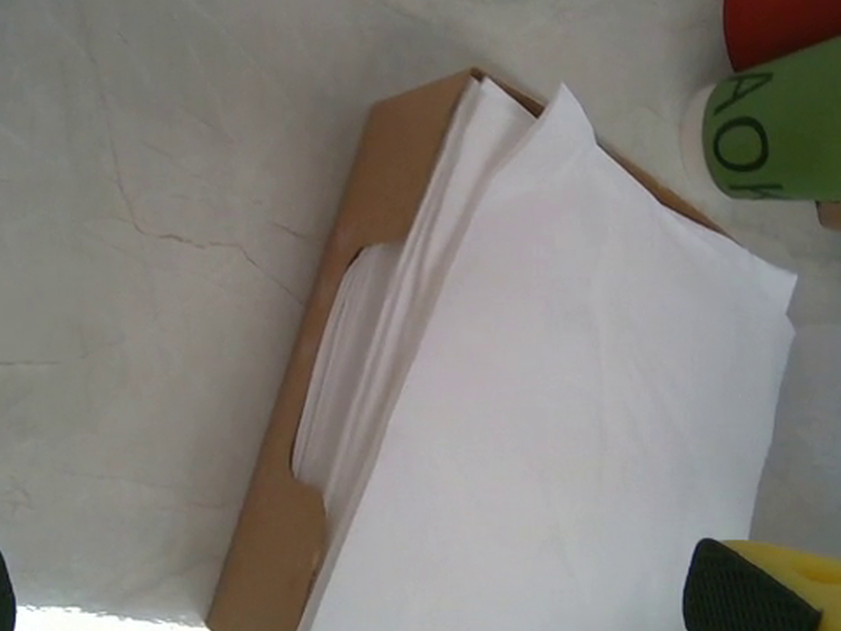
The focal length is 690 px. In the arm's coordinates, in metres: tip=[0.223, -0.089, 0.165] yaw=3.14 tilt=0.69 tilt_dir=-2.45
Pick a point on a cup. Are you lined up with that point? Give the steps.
Cup: pixel (817, 120)
Going straight down, the gripper lands at: (93, 417)
Offset right in the image ~ 0.282 m
Offset up in the image ~ 0.111 m
Image right, in the arm's axes = (cos(yaw), sin(yaw)) = (cos(3.14), sin(3.14)) = (-1.000, 0.002)
Image up, in the arm's axes = (-sin(yaw), cos(yaw)) = (-0.002, -1.000)
Move = offset right * image right + offset up * image up = 0.282 * (-1.000, 0.002) + 0.111 * (-0.002, -1.000) = (-0.282, -0.110) m
Target = tip + move = (0.223, -0.089) + (-0.282, -0.110) = (-0.059, -0.199) m
Distance to move = sqrt((-0.282)**2 + (-0.110)**2) = 0.303 m
Lined up (within 0.02 m)? 0.303 >= 0.02, so no
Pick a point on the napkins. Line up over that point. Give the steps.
Napkins: pixel (563, 456)
Going straight down, the gripper lands at: (93, 417)
Offset right in the image ~ 0.145 m
Offset up in the image ~ -0.020 m
Image right, in the arm's axes = (cos(yaw), sin(yaw)) = (cos(3.14), sin(3.14)) = (-1.000, 0.002)
Image up, in the arm's axes = (-sin(yaw), cos(yaw)) = (-0.002, -1.000)
Move = offset right * image right + offset up * image up = 0.145 * (-1.000, 0.002) + (-0.020) * (-0.002, -1.000) = (-0.145, 0.020) m
Target = tip + move = (0.223, -0.089) + (-0.145, 0.020) = (0.078, -0.069) m
Distance to move = sqrt((-0.145)**2 + 0.020**2) = 0.146 m
Lined up before the move (within 0.02 m)? 0.146 >= 0.02, so no
